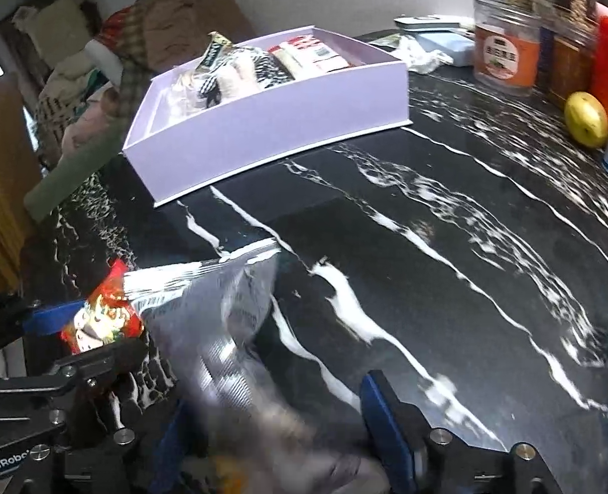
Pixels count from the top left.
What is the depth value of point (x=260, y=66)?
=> Approximately 10.7 in.
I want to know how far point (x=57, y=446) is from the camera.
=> I'd estimate 2.7 in.
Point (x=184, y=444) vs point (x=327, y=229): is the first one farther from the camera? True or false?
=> False.
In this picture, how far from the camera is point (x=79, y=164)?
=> 32.1 in or so.
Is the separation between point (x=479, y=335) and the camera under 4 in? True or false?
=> False.
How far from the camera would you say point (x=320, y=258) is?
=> I'd estimate 6.6 in.
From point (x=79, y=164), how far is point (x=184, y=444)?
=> It comes to 42.5 in.
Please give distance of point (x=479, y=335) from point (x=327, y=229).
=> Around 4.0 in, point to point.
